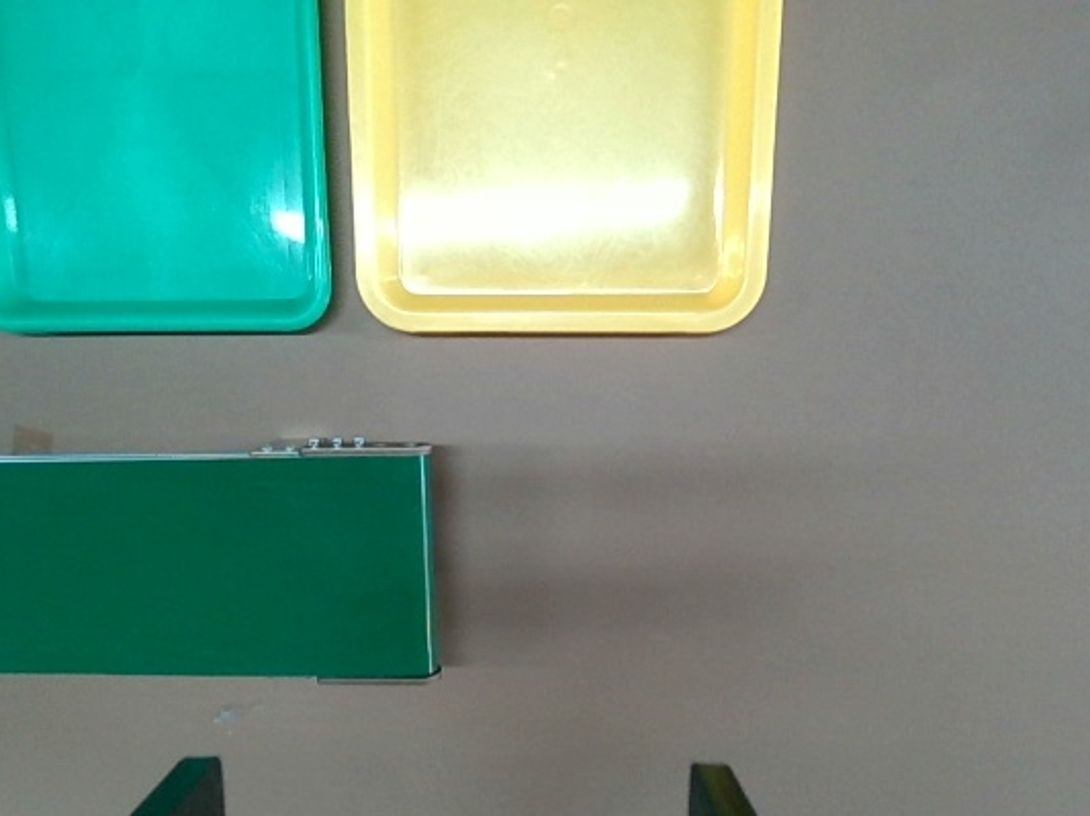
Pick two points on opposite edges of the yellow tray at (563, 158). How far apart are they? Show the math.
Real size ~ 26.3 cm
Edges: (354, 166), (769, 166)
Size in pixels = 769 - 354 = 415 px
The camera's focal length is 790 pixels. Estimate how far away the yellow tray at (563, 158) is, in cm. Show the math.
Depth = focal length * real size / size in pixels = 790 * 26.3 / 415 = 50.1 cm
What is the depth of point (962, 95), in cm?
50.0
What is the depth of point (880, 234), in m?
0.521
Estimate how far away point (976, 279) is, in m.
0.524
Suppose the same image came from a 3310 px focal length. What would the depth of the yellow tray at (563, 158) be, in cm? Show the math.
Depth = focal length * real size / size in pixels = 3310 * 26.3 / 415 = 209.8 cm
